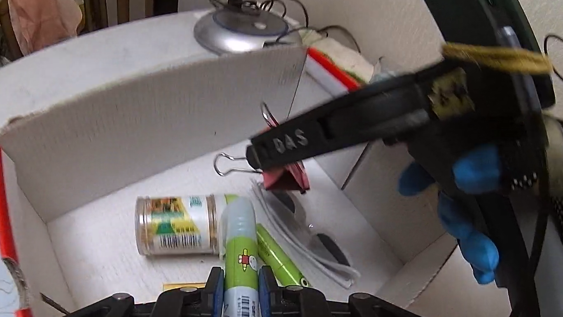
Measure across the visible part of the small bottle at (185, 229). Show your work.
True span ≈ 4.1 cm
Edges: (185, 196), (186, 253)
Apparent span = √((186 − 185)² + (253 − 196)²) = 57 px
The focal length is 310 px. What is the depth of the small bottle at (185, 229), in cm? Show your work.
Distance = focal length × true span ÷ apparent span = 310 × 4.1 ÷ 57 = 22.3 cm
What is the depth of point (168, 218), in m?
0.210
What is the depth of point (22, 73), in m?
0.352
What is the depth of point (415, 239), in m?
0.242
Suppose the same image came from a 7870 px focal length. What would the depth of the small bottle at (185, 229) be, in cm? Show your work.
Distance = focal length × true span ÷ apparent span = 7870 × 4.1 ÷ 57 = 566.1 cm
